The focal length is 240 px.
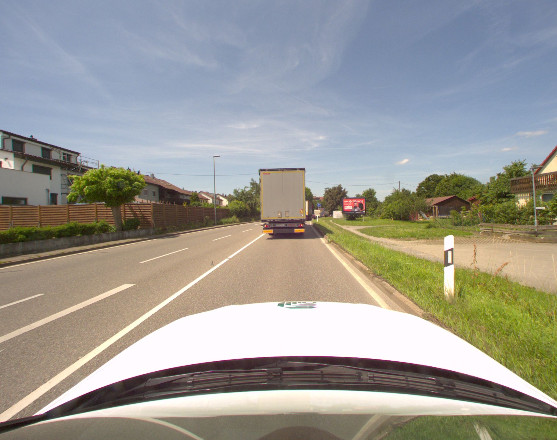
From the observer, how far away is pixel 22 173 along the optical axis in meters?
20.1

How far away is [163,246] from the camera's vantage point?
1160 centimetres

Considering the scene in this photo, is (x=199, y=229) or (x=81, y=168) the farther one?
(x=81, y=168)

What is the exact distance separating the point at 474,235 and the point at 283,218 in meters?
13.9

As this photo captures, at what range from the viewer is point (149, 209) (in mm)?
17058

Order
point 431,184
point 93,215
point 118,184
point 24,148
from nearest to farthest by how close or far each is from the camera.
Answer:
point 118,184 < point 93,215 < point 24,148 < point 431,184

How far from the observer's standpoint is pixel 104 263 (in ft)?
26.1

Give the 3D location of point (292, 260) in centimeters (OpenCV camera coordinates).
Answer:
(45, 125, 755)

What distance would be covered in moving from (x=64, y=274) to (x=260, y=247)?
6.30 m

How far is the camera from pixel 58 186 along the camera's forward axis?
25611mm

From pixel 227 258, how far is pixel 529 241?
16557 millimetres

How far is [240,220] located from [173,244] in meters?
24.3

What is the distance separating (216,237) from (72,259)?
7318mm

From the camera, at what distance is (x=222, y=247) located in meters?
10.8

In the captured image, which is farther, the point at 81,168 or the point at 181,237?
the point at 81,168

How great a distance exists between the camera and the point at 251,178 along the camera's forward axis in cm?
6815

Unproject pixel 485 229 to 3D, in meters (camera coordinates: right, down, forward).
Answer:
(14.67, 0.69, 15.96)

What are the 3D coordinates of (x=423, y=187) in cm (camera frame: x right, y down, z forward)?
(4594, -1021, 7200)

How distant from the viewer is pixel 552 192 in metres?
17.6

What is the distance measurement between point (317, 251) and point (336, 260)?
1788 mm

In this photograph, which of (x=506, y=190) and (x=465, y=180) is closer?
(x=506, y=190)

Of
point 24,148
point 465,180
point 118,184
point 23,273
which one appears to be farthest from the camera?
point 465,180

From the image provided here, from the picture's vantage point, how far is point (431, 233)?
1679 cm
